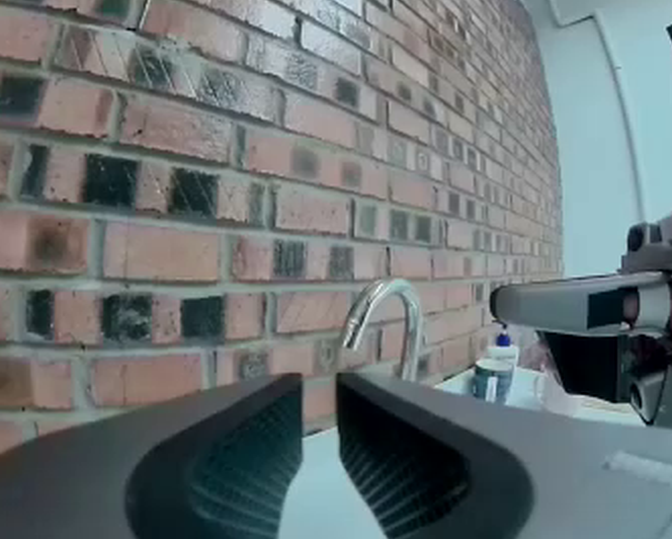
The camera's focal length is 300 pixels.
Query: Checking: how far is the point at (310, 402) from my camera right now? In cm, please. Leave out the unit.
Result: 38.8
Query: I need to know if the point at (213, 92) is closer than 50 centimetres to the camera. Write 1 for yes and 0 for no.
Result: 1
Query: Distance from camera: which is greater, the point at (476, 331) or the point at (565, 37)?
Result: point at (565, 37)
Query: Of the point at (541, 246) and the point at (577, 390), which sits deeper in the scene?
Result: point at (541, 246)
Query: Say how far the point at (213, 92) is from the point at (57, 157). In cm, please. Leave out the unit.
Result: 16.5
